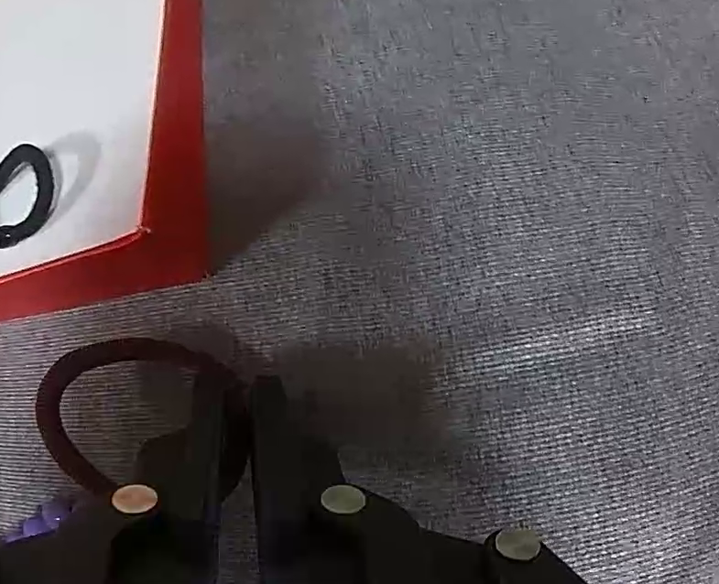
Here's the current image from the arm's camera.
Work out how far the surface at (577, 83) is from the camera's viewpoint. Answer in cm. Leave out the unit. 14.6
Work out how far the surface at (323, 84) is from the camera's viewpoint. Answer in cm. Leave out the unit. 16.1
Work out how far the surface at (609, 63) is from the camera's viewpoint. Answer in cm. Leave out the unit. 14.6
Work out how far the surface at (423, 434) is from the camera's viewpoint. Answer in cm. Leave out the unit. 12.4
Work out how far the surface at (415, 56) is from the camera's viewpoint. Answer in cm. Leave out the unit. 15.8
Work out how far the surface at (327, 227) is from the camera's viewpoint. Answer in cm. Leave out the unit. 14.5
